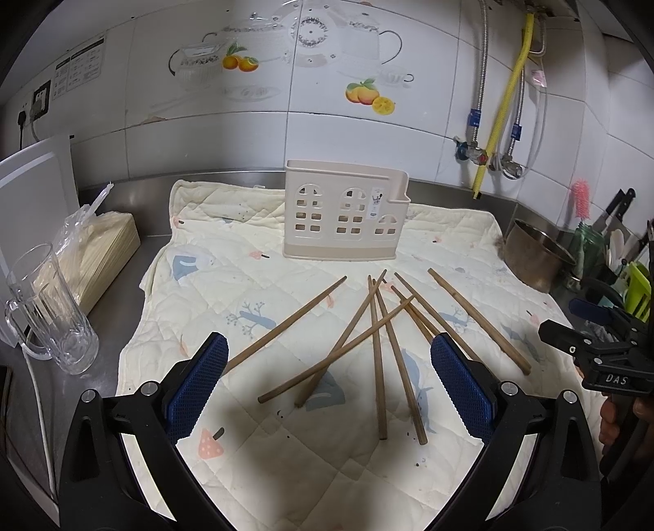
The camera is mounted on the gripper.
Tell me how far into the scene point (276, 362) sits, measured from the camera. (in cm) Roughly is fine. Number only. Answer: 23
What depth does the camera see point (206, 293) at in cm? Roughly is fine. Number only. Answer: 30
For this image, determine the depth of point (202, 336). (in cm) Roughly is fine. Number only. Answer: 24
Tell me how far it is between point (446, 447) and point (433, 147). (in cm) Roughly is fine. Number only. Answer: 53
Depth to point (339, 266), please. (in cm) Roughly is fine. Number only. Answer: 39
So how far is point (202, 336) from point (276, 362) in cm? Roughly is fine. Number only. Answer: 9
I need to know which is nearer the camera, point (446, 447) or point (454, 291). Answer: point (446, 447)
